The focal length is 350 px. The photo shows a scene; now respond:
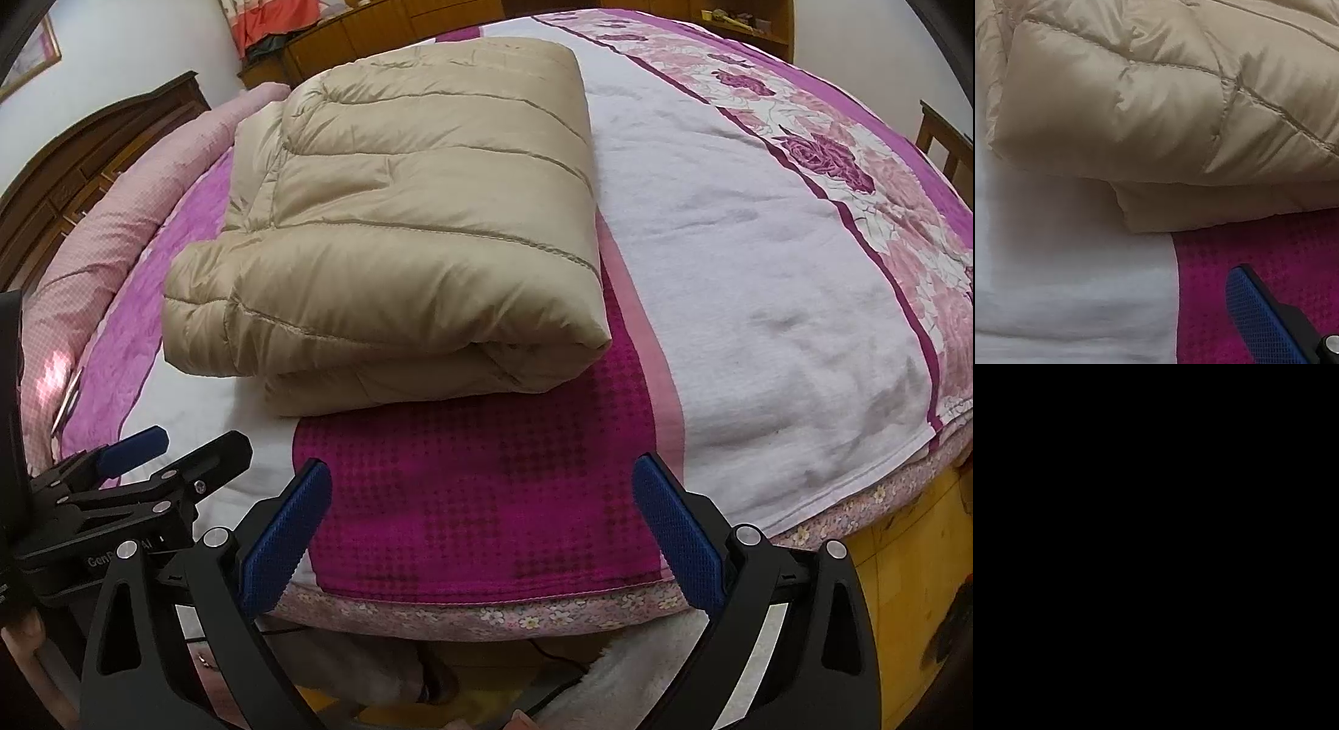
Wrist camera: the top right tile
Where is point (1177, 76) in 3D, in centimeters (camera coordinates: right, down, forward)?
(0.7, -3.3, 10.7)

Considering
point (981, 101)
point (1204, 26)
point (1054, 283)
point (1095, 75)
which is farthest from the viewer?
point (981, 101)

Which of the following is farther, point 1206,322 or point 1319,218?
point 1319,218

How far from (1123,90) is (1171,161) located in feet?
0.091

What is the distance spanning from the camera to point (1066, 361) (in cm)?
14.4

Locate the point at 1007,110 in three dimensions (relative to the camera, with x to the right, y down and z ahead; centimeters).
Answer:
(-4.2, -2.1, 9.3)

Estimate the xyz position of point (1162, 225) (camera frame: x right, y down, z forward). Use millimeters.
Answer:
(3, 19, 157)

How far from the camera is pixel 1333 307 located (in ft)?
0.627

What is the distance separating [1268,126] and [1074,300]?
0.106m

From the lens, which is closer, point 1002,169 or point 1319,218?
point 1002,169

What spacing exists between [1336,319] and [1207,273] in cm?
10.5

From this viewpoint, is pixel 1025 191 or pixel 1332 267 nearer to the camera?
pixel 1025 191

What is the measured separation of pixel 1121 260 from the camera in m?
0.154

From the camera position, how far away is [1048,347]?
0.470ft

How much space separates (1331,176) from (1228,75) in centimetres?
6.6

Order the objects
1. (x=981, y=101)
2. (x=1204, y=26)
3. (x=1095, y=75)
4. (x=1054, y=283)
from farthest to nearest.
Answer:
(x=981, y=101) → (x=1054, y=283) → (x=1204, y=26) → (x=1095, y=75)

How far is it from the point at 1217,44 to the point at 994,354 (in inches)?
6.27

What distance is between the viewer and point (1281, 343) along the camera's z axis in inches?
3.11

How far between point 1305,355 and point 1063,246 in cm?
11.4

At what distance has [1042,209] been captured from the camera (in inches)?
6.24

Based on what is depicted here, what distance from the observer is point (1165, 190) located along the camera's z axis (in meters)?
0.151

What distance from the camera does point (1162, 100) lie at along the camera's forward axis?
4.11 inches
